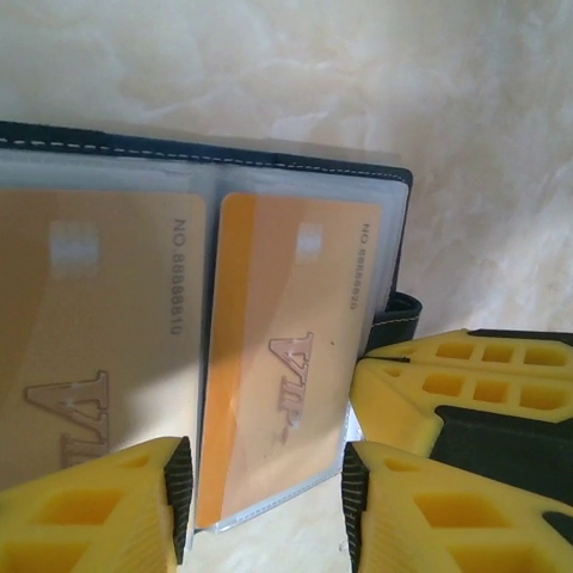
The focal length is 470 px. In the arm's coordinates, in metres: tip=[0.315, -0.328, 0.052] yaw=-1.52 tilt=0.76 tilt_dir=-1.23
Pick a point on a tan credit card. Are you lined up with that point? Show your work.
Tan credit card: pixel (294, 256)
Spot straight below the gripper: (199, 415)
Error right in the image: about 0.027 m
Error up in the image: about 0.036 m
Image right, in the arm's axes = (cos(yaw), sin(yaw)) = (cos(-1.52), sin(-1.52)) = (0.051, -0.999)
Image up, in the arm's axes = (-sin(yaw), cos(yaw)) = (0.999, 0.051)
Move = error right * image right + error up * image up = 0.027 * (0.051, -0.999) + 0.036 * (0.999, 0.051) = (0.037, -0.025) m
New position = tip + move = (0.315, -0.328) + (0.037, -0.025) = (0.352, -0.353) m
Distance to move = sqrt(0.037^2 + (-0.025)^2) = 0.045 m
Lined up (within 0.02 m)? 0.045 >= 0.02, so no
